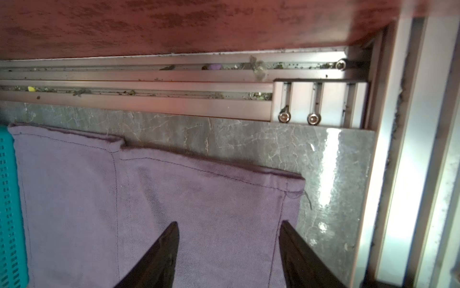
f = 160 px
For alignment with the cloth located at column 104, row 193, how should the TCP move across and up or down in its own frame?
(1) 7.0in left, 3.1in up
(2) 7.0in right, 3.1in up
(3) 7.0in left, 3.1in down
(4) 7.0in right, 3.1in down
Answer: 3
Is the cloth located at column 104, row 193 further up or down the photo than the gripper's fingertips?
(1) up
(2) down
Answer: 1
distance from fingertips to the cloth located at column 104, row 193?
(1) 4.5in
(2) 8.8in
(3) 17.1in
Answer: 2
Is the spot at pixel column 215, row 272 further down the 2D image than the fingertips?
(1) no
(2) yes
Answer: 2
